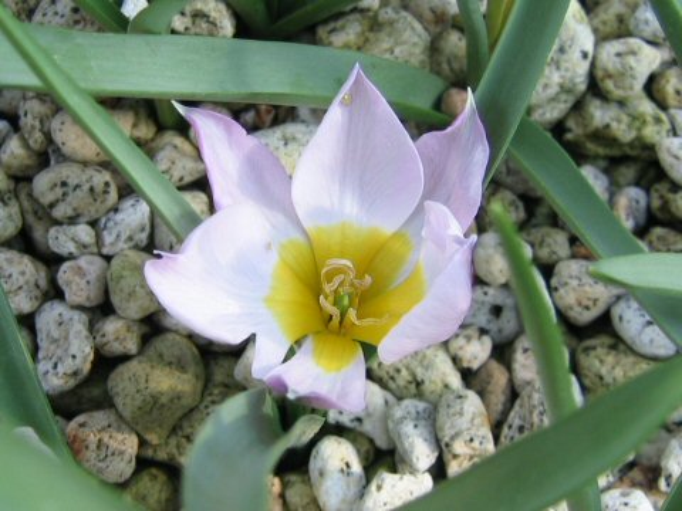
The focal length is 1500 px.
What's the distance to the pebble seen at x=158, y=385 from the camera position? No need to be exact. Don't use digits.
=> twelve inches
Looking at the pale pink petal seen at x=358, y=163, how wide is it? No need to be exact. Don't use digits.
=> one inch
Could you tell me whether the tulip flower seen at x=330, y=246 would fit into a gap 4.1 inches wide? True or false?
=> true
